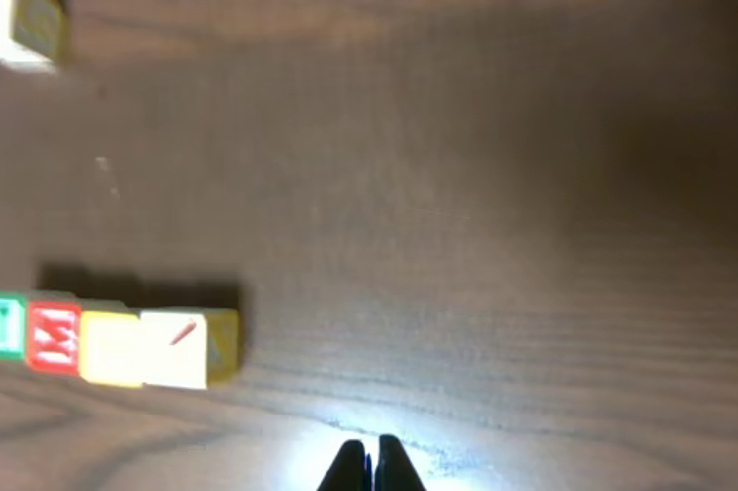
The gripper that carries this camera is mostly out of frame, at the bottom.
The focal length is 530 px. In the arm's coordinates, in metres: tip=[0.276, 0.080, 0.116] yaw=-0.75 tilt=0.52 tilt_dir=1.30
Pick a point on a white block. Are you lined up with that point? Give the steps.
White block: pixel (174, 345)
Going straight down, the gripper lands at: (441, 382)
Error right in the picture ≈ -0.106 m
Error up in the picture ≈ 0.015 m
Picture right, in the arm's axes = (cos(yaw), sin(yaw)) = (cos(-0.75), sin(-0.75)) = (0.732, -0.682)
Picture up, in the arm's axes = (-sin(yaw), cos(yaw)) = (0.682, 0.732)
Move = error right · picture right + error up · picture up = -0.106 · (0.732, -0.682) + 0.015 · (0.682, 0.732) = (-0.067, 0.083) m
Goal = tip + move = (0.276, 0.080) + (-0.067, 0.083) = (0.209, 0.163) m
Length of the move = √((-0.067)² + 0.083²) = 0.107 m
Lined up (within 0.02 m)? 0.107 ≥ 0.02, so no
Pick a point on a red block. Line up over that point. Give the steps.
Red block: pixel (54, 316)
Going straight down, the gripper lands at: (441, 382)
Error right in the picture ≈ -0.165 m
Error up in the picture ≈ 0.026 m
Picture right, in the arm's axes = (cos(yaw), sin(yaw)) = (cos(-0.75), sin(-0.75)) = (0.732, -0.682)
Picture up, in the arm's axes = (-sin(yaw), cos(yaw)) = (0.682, 0.732)
Move = error right · picture right + error up · picture up = -0.165 · (0.732, -0.682) + 0.026 · (0.682, 0.732) = (-0.103, 0.132) m
Goal = tip + move = (0.276, 0.080) + (-0.103, 0.132) = (0.173, 0.212) m
Length of the move = √((-0.103)² + 0.132²) = 0.167 m
Already lined up (within 0.02 m)? 0.167 ≥ 0.02, so no
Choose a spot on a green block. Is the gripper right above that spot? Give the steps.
Green block: pixel (0, 307)
Going straight down, the gripper lands at: (441, 382)
Error right in the picture ≈ -0.196 m
Error up in the picture ≈ 0.030 m
Picture right, in the arm's axes = (cos(yaw), sin(yaw)) = (cos(-0.75), sin(-0.75)) = (0.732, -0.682)
Picture up, in the arm's axes = (-sin(yaw), cos(yaw)) = (0.682, 0.732)
Move = error right · picture right + error up · picture up = -0.196 · (0.732, -0.682) + 0.030 · (0.682, 0.732) = (-0.123, 0.156) m
Goal = tip + move = (0.276, 0.080) + (-0.123, 0.156) = (0.153, 0.236) m
Length of the move = √((-0.123)² + 0.156²) = 0.199 m
Lined up (within 0.02 m)? 0.199 ≥ 0.02, so no
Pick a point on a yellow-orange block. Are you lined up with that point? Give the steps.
Yellow-orange block: pixel (112, 358)
Going straight down, the gripper lands at: (441, 382)
Error right in the picture ≈ -0.136 m
Error up in the picture ≈ 0.008 m
Picture right, in the arm's axes = (cos(yaw), sin(yaw)) = (cos(-0.75), sin(-0.75)) = (0.732, -0.682)
Picture up, in the arm's axes = (-sin(yaw), cos(yaw)) = (0.682, 0.732)
Move = error right · picture right + error up · picture up = -0.136 · (0.732, -0.682) + 0.008 · (0.682, 0.732) = (-0.094, 0.099) m
Goal = tip + move = (0.276, 0.080) + (-0.094, 0.099) = (0.182, 0.179) m
Length of the move = √((-0.094)² + 0.099²) = 0.137 m
Lined up (within 0.02 m)? 0.137 ≥ 0.02, so no
